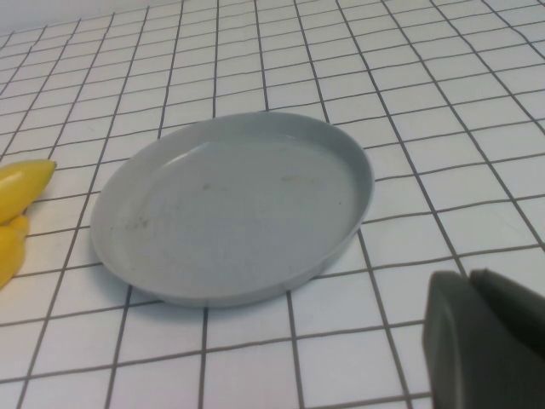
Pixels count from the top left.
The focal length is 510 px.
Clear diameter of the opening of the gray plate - 18.3 cm
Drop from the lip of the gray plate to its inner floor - 1.5 cm
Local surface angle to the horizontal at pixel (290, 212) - 1°
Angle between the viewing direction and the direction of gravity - 50°
